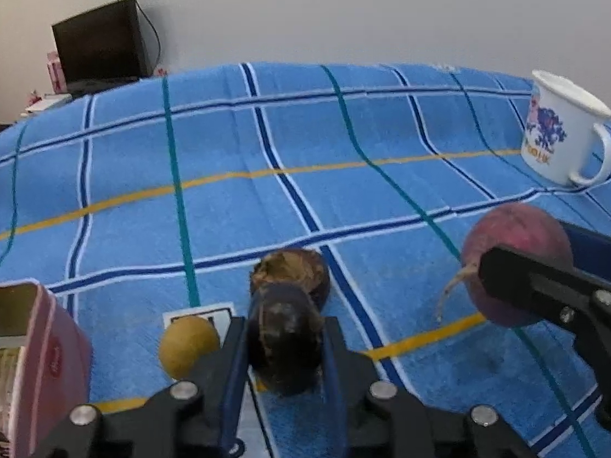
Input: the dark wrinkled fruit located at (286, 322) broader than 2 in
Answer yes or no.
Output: No.
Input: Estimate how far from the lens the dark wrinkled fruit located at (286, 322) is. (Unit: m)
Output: Roughly 0.106 m.
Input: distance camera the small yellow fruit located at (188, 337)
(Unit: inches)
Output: Roughly 5.2 in.
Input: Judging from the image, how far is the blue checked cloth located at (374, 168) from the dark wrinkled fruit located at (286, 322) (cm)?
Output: Roughly 19.2 cm.
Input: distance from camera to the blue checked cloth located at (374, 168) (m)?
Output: Roughly 0.261 m.
